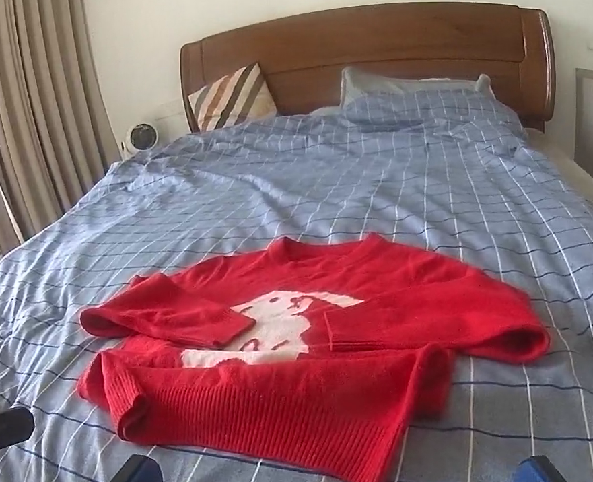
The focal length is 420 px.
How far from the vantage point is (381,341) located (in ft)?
1.19

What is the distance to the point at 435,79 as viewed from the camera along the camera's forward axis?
1.68 meters

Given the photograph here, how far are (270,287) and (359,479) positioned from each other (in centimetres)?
30.2

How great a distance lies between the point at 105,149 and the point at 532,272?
8.807 ft

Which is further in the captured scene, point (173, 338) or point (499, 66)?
point (499, 66)

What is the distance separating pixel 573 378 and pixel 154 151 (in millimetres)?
1555

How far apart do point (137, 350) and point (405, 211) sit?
460mm

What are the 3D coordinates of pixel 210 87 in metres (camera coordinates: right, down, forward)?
(-0.443, -0.802, 1.999)

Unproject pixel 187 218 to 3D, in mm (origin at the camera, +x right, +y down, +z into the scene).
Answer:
(-230, -54, 864)

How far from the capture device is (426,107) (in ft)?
4.93

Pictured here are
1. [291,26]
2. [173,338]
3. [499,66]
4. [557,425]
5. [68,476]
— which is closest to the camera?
[557,425]

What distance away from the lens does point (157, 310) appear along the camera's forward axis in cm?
49.1

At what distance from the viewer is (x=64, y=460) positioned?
0.981 ft

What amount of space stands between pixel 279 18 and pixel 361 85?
24.12 inches

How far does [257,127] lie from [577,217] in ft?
4.17

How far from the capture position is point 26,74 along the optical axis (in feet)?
6.15

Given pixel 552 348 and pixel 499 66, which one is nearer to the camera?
pixel 552 348

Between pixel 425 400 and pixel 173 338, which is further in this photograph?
pixel 173 338

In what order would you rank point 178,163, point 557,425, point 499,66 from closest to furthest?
point 557,425
point 178,163
point 499,66

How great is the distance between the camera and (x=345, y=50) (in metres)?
1.82

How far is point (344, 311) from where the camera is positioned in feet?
1.37

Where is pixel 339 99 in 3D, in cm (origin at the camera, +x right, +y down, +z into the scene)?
(18.8, -68.0, 189.3)

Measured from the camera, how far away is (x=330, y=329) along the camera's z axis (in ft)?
1.30
